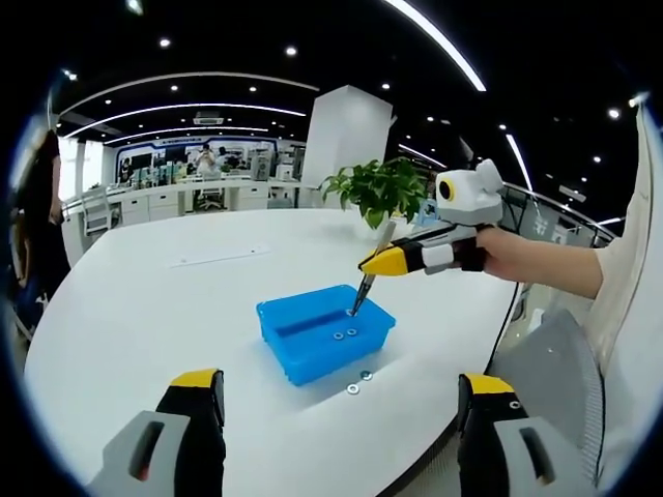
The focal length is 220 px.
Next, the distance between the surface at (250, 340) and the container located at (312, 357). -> 12.4 centimeters.
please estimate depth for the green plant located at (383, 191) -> 69.3 centimeters.
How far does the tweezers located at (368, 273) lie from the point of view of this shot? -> 23.6 centimeters.
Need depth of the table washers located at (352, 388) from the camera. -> 24.2 centimeters.
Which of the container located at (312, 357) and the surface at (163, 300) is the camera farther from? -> The surface at (163, 300).
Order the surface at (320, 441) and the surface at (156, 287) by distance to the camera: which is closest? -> The surface at (320, 441).
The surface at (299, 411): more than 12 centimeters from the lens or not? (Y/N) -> Y.
